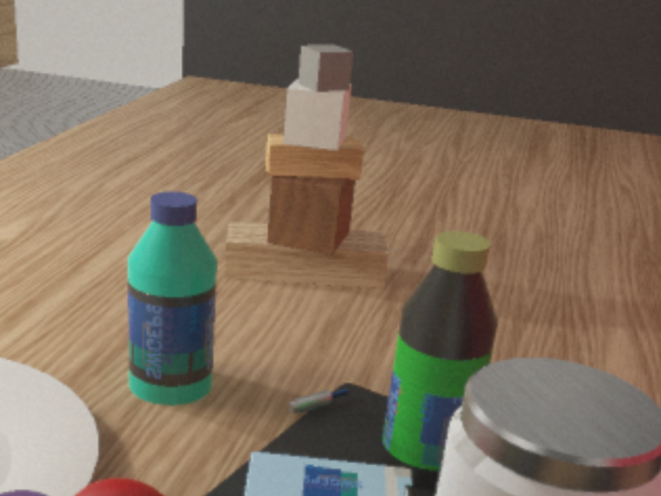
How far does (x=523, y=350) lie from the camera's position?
722mm

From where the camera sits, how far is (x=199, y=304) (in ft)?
1.88

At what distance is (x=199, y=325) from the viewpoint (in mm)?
579

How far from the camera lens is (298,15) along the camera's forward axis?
59.93 inches

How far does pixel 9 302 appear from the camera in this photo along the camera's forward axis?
71.1 centimetres

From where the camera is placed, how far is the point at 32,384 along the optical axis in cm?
57.4
